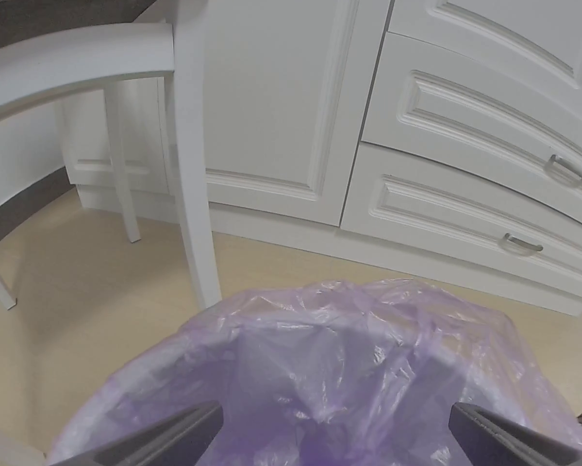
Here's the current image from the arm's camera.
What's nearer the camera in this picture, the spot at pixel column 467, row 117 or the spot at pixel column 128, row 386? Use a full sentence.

Between the spot at pixel column 467, row 117 and the spot at pixel column 128, row 386, the lens is nearest to the spot at pixel column 128, row 386.

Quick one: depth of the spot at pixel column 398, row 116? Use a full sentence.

The depth of the spot at pixel column 398, row 116 is 38.2 cm.

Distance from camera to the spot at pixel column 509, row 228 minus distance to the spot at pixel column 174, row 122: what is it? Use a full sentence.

Relative to the camera, the spot at pixel column 509, row 228 is deeper than the spot at pixel column 174, row 122 by 20.3 cm.

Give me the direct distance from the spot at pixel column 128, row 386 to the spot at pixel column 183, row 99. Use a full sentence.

A straight line from the spot at pixel column 128, row 386 to the spot at pixel column 183, row 99 would be 20.2 cm long.

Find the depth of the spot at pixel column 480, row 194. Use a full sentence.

Along the camera's viewing axis, the spot at pixel column 480, row 194 is 39.6 cm out.

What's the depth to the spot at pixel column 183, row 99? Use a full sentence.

From the look of it, the spot at pixel column 183, row 99 is 19.4 cm from the camera.

